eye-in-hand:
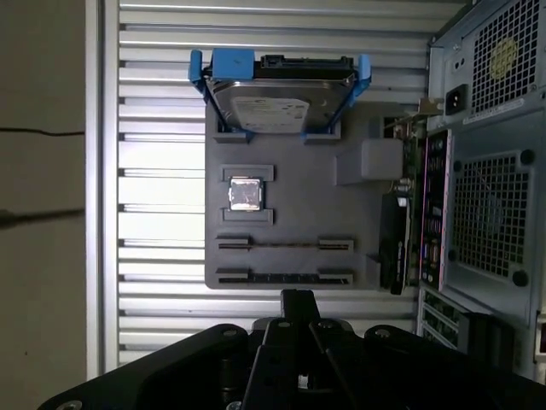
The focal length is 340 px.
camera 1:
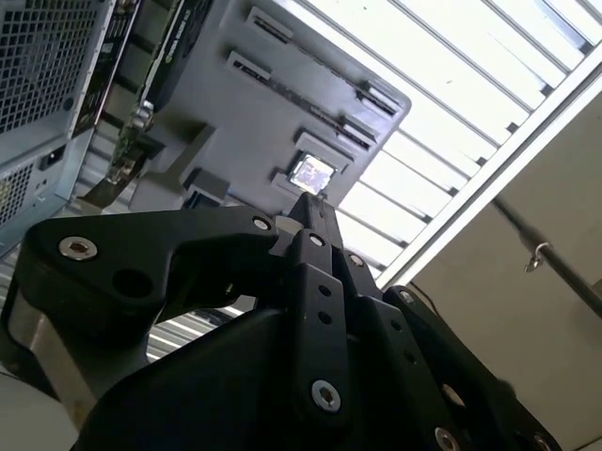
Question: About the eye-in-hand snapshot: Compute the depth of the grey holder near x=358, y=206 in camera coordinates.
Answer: 0.368 meters

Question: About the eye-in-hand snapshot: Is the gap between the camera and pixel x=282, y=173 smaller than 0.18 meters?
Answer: no

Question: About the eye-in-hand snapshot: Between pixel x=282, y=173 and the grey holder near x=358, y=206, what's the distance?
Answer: 0.090 meters

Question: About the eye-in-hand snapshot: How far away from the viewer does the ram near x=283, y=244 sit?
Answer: 0.368 meters

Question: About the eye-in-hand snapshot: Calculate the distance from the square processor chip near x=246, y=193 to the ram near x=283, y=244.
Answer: 0.069 meters

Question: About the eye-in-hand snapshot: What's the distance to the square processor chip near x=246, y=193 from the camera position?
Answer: 0.355 meters

